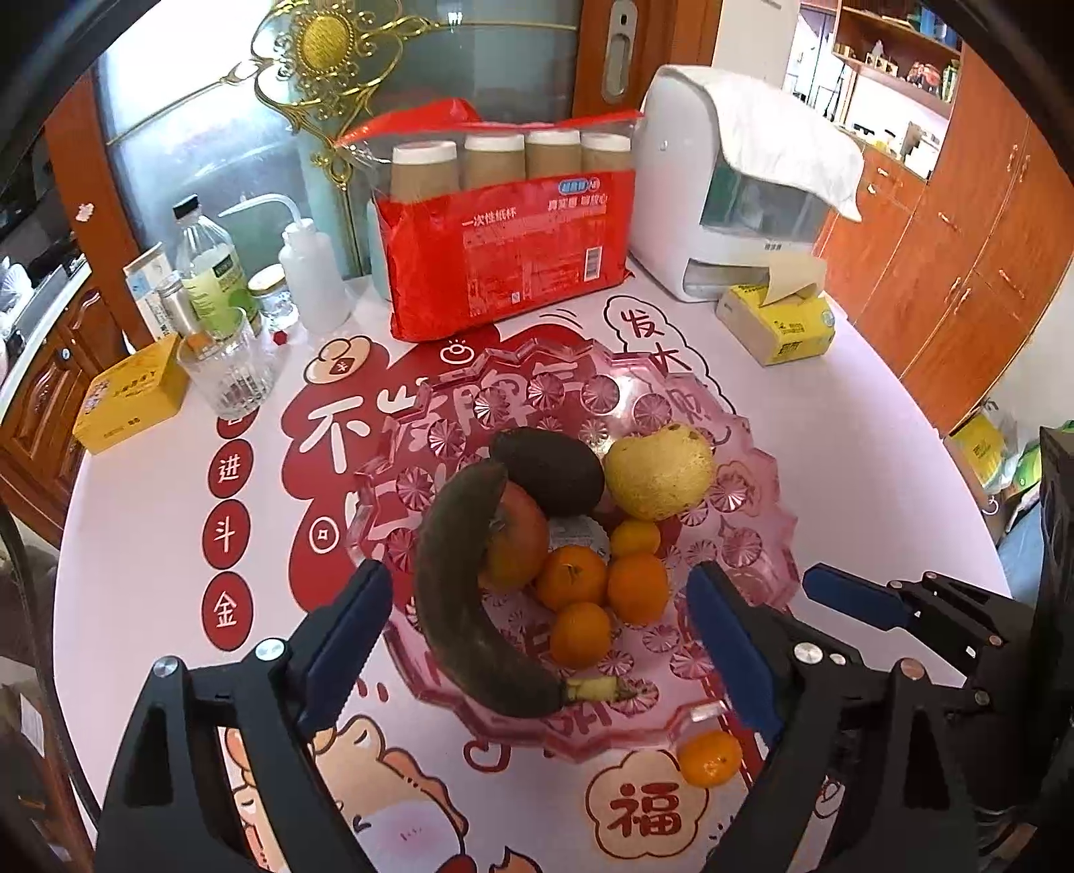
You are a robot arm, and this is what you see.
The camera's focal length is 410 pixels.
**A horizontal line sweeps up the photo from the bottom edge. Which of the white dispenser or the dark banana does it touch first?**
The dark banana

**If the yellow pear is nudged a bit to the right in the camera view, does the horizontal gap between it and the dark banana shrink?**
No

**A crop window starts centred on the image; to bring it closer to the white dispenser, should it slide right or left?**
Right

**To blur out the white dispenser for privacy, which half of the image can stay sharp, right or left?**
Left

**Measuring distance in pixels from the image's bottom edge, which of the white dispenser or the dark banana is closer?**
The dark banana

